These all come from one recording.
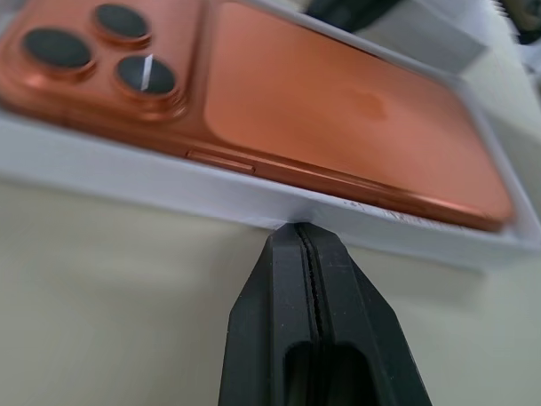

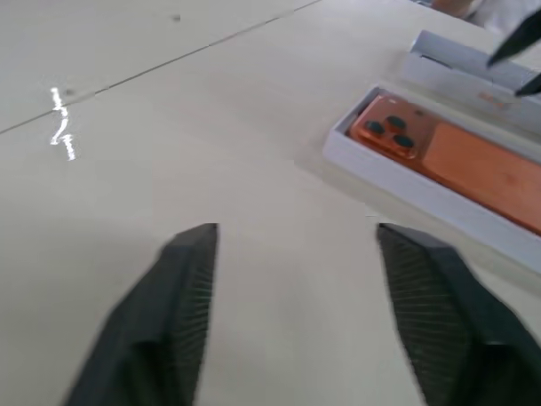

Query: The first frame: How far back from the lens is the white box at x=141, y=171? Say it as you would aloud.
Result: Eight centimetres.
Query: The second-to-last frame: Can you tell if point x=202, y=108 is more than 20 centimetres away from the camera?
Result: No.
